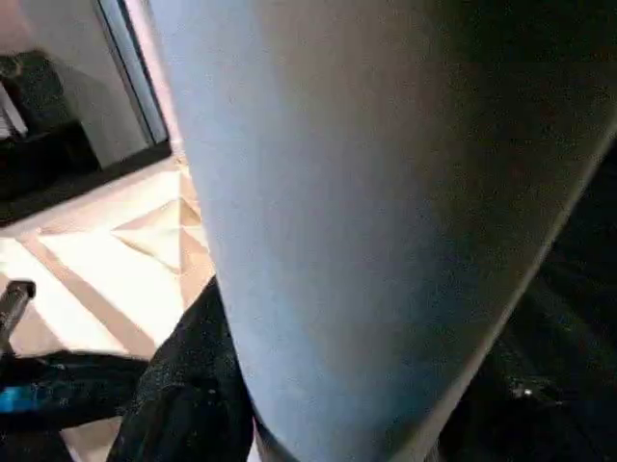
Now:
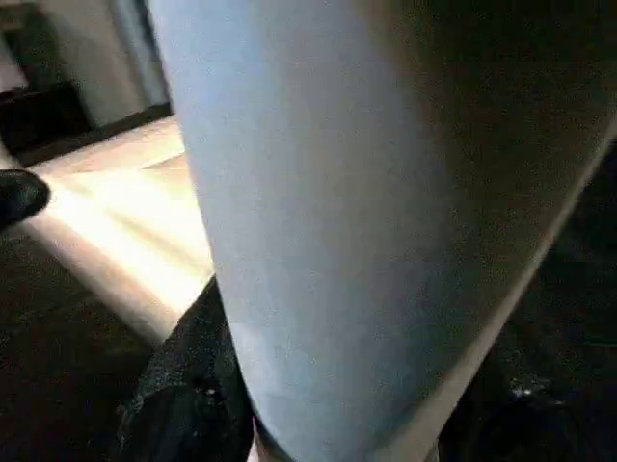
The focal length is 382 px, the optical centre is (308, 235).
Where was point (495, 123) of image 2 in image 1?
on the gripper
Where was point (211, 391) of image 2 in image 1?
on the gripper
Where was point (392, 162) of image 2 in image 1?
moved
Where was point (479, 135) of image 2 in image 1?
on the gripper
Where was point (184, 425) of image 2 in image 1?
on the gripper
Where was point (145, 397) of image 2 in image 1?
on the gripper
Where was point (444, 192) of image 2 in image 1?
on the gripper
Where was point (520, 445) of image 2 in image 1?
on the gripper
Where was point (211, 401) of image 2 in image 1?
on the gripper
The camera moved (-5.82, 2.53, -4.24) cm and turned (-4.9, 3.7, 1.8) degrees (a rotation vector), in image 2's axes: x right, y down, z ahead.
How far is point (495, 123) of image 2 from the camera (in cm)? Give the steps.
Same point in image 1: it moves with the camera, so can't triangulate
Depth by eye ≈ 3.8 cm
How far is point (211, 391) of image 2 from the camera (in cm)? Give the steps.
Same point in image 1: it moves with the camera, so can't triangulate
Depth by eye ≈ 7.0 cm
